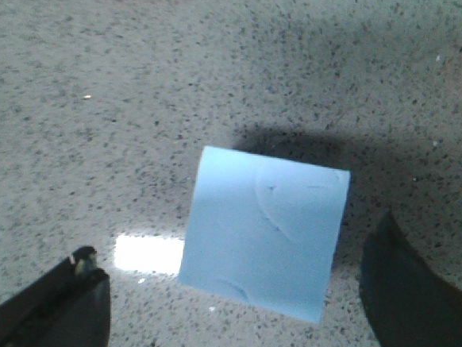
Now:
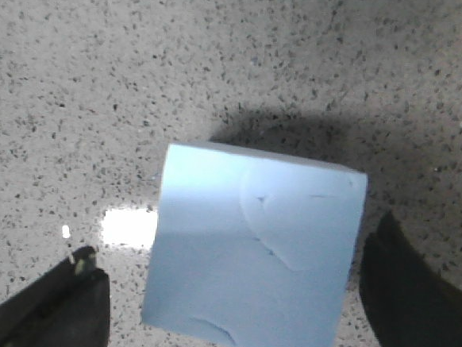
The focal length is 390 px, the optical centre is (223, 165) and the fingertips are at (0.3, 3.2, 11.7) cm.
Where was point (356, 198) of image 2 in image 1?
[342, 188]
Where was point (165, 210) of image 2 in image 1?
[199, 195]
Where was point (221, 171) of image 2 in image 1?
[241, 166]
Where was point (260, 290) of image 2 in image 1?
[268, 257]
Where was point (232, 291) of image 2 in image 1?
[247, 258]
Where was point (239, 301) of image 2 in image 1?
[252, 266]
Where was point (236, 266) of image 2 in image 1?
[250, 239]
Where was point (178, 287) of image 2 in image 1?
[206, 255]
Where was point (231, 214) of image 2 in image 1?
[248, 200]
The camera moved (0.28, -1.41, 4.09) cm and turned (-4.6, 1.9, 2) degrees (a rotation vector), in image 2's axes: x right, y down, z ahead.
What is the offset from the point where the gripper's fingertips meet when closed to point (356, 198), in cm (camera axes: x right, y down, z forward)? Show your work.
In image 1: (342, 188)
Lens distortion: small
Without the rotation = (342, 188) rotated by (4.6, -1.9, -2) degrees = (328, 153)
Shift in y = 153 − 198 = -45 px
Pixels from centre = 153 − 165 = -12 px
Depth = (focal length × move down − pixels from centre × move ahead) ÷ shift = (390 × (-1.41) − (-12) × 4.09) ÷ (-45) = (-549.9 − (-49.08)) ÷ (-45) = -500.82 ÷ (-45) = 11.1 cm
Right of the camera = (x − centre x) × depth ÷ focal length = (356 − 223) × 11.1 ÷ 390 = 3.8 cm
Down from the camera = (y − centre y) × depth ÷ focal length = (198 − 165) × 11.1 ÷ 390 = 0.9 cm
Offset = (right, down, depth) − fingertips = (3.8, 0.9, 11.1) − (0.3, 3.2, 11.7) = (3.5, -2.3, -0.6) cm
Between the fingers? no
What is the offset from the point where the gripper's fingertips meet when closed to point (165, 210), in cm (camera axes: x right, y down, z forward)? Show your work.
In image 1: (199, 195)
Lens distortion: small
Without the rotation = (199, 195) rotated by (4.6, -1.9, -2) degrees = (187, 165)
Shift in y = 165 − 210 = -45 px
Pixels from centre = 165 − 165 = 0 px
Depth = (focal length × move down − pixels from centre × move ahead) ÷ shift = (390 × (-1.41) − 0 × 4.09) ÷ (-45) = (-549.9 − 0) ÷ (-45) = -549.9 ÷ (-45) = 12.2 cm
Right of the camera = (x − centre x) × depth ÷ focal length = (165 − 223) × 12.2 ÷ 390 = -1.8 cm
Down from the camera = (y − centre y) × depth ÷ focal length = (210 − 165) × 12.2 ÷ 390 = 1.4 cm
Offset = (right, down, depth) − fingertips = (-1.8, 1.4, 12.2) − (0.3, 3.2, 11.7) = (-2.1, -1.8, 0.5) cm
Between the fingers? maybe
